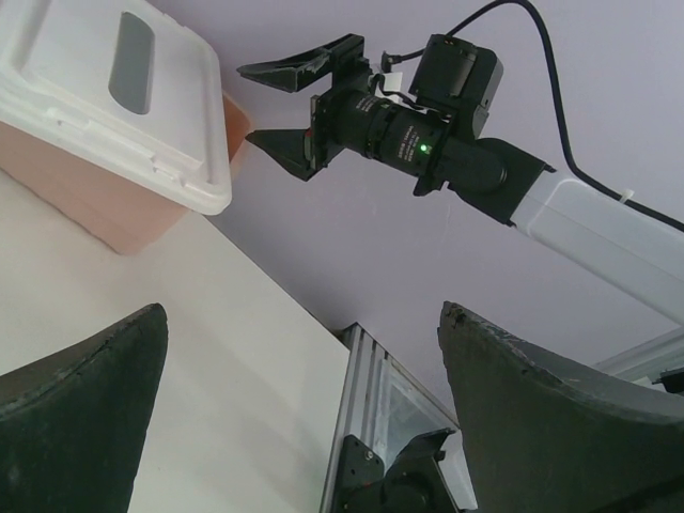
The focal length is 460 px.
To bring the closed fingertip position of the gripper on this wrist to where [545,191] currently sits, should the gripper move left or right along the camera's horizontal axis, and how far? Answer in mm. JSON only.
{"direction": "right", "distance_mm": 170}

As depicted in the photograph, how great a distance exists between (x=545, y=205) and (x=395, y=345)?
46.4cm

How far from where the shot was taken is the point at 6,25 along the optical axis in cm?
31.0

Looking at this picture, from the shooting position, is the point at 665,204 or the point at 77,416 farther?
the point at 665,204

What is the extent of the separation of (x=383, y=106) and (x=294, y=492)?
0.401 m

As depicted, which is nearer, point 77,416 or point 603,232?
point 77,416

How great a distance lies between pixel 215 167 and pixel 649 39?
491 millimetres

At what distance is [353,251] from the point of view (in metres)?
0.705

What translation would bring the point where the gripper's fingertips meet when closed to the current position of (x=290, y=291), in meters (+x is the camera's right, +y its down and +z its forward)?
(-0.074, 0.039, 0.606)

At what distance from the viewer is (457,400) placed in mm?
133

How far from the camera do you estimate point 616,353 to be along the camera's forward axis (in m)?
0.740

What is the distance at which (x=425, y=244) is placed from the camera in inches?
26.97

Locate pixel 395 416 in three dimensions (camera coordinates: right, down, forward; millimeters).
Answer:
(80, 242, 702)

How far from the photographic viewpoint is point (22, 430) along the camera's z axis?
0.069 meters

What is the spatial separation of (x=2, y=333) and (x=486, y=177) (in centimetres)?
41.0

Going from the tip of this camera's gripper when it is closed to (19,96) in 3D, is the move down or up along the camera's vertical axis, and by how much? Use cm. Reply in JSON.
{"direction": "up", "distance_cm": 12.3}

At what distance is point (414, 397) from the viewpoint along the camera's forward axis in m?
0.771

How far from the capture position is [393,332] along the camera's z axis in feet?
2.539

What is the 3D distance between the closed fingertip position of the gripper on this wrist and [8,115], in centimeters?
26.8

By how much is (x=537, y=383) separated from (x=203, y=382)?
0.436 metres

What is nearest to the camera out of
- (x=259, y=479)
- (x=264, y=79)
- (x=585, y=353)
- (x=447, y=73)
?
(x=447, y=73)

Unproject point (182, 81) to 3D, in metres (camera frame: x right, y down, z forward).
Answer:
(-0.161, -0.176, 0.450)

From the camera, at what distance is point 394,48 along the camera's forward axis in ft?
1.840

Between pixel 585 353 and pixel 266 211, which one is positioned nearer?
pixel 266 211

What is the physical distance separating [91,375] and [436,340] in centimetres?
72.0

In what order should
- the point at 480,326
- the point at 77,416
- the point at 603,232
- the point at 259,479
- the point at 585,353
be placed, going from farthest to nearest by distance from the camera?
1. the point at 585,353
2. the point at 259,479
3. the point at 603,232
4. the point at 480,326
5. the point at 77,416

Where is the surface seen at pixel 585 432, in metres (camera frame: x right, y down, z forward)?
(0.037, 0.027, 0.074)
